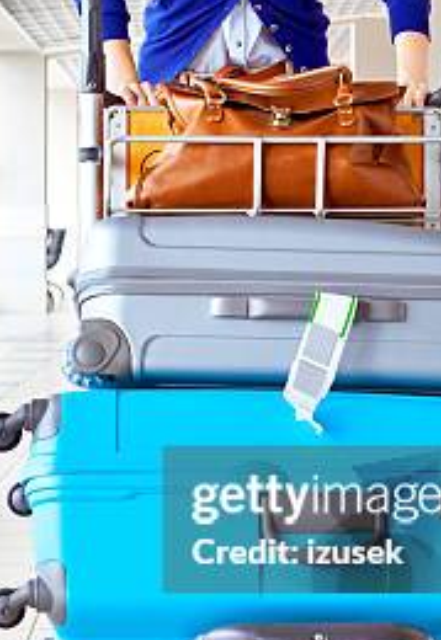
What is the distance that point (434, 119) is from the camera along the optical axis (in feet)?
8.57

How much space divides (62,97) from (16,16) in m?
11.7

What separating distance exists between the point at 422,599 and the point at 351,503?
142 millimetres

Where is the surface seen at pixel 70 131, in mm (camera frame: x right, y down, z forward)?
(-2282, -2863, 29129)

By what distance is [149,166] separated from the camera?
252cm

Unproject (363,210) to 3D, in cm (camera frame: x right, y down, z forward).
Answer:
(19, -14, 251)

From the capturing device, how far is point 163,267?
236cm

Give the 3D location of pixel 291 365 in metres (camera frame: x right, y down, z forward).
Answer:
(0.09, 0.06, 2.34)

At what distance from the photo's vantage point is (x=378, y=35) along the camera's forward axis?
54.4ft

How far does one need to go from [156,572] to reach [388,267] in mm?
469

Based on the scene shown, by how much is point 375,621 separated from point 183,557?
0.24 meters

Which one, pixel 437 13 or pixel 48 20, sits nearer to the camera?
pixel 437 13

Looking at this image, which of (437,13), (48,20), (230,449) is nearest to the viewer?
(230,449)

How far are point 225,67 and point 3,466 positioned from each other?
4038 millimetres

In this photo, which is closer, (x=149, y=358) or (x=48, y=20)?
(x=149, y=358)

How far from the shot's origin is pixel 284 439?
2.28 metres

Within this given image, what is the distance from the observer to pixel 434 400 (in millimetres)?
2332

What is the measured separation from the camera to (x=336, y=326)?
230 centimetres

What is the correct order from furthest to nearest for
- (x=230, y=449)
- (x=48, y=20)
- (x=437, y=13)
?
(x=48, y=20), (x=437, y=13), (x=230, y=449)

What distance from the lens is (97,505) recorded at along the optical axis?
228 cm

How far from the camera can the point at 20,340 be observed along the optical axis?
48.0 feet

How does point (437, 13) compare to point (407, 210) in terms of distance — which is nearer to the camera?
point (407, 210)

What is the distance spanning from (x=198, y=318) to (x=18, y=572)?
217 cm
